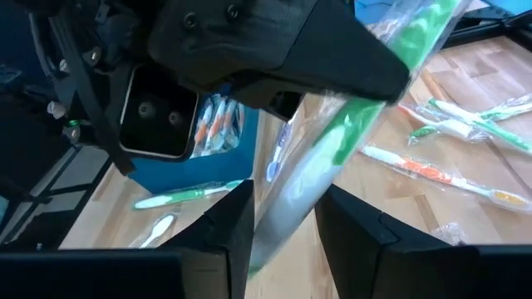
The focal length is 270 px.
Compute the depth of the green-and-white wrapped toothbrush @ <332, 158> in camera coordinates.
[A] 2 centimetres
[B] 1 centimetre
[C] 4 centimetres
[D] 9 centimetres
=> [D] 9 centimetres
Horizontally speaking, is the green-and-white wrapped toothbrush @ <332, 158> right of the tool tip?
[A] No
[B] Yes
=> [B] Yes
